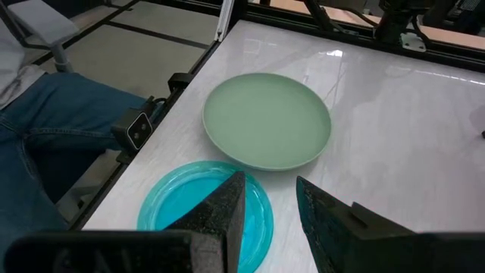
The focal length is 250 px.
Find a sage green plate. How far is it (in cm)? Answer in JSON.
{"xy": [267, 117], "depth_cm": 40.2}
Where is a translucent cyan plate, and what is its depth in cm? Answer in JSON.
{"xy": [186, 186], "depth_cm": 31.7}
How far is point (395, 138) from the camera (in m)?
0.390
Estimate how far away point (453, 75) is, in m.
0.500
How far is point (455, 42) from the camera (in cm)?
56.0
